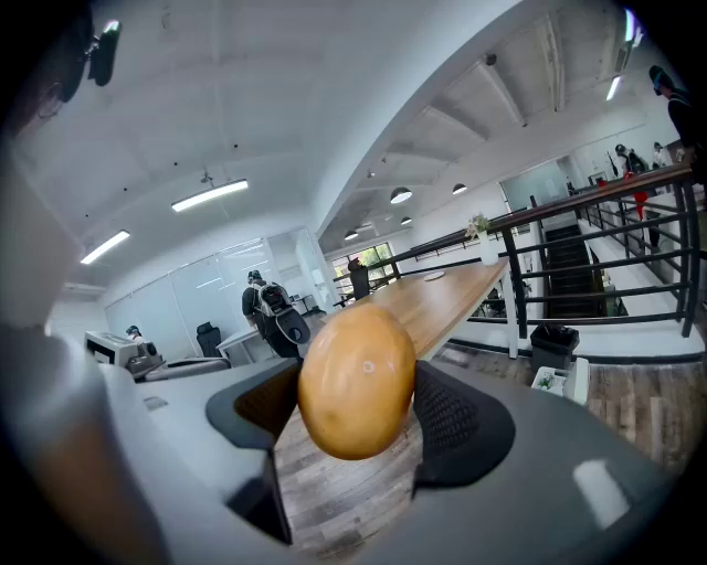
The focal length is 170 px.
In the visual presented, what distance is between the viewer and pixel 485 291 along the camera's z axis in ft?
2.09

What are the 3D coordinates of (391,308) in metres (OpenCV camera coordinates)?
(0.204, 0.155, 0.911)

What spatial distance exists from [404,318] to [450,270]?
2.265ft

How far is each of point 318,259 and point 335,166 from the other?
211.7 cm

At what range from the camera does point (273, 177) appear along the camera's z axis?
302.4 cm

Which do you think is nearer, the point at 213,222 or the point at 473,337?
the point at 473,337

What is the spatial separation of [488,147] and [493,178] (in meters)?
1.06

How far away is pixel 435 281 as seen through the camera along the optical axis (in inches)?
41.30

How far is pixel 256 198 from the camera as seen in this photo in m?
3.27

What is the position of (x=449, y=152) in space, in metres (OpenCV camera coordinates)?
(3.090, -4.211, 4.266)

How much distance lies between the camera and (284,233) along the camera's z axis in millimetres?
3562

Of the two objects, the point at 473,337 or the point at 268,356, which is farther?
the point at 268,356

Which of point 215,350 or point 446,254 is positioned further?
point 446,254

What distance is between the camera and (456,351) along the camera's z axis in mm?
1354

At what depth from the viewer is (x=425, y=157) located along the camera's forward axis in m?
4.13

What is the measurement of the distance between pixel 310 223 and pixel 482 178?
5948mm

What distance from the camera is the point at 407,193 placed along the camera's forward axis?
333.1 cm

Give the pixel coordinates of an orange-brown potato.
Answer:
(357,380)
